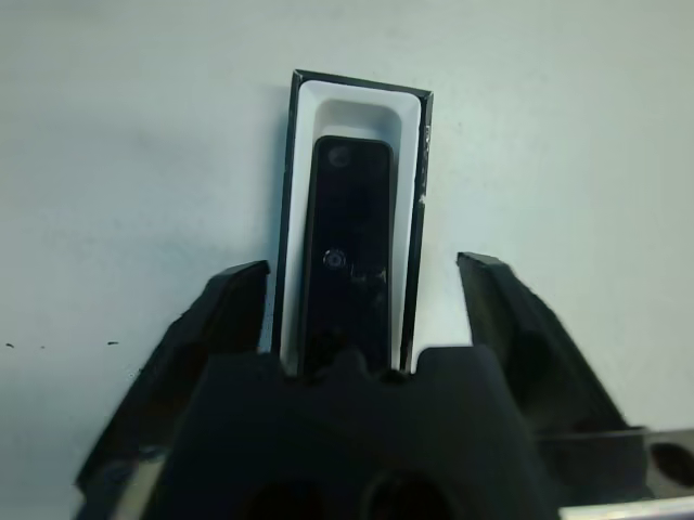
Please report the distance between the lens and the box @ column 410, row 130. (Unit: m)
0.112 metres
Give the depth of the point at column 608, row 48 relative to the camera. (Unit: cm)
14.8 centimetres
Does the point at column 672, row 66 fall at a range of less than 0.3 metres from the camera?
yes
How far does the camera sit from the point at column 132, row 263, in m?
0.119 metres
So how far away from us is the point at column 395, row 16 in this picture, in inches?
5.1 inches
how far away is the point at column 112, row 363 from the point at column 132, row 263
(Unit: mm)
38 millimetres
